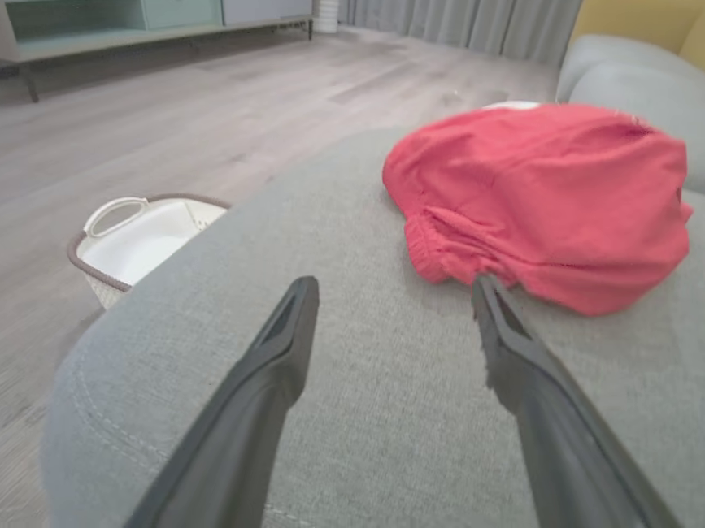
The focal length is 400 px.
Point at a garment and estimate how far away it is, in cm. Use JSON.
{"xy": [535, 192], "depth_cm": 23.7}
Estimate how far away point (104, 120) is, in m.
1.318
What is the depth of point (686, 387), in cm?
21.4
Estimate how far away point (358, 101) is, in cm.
181.3
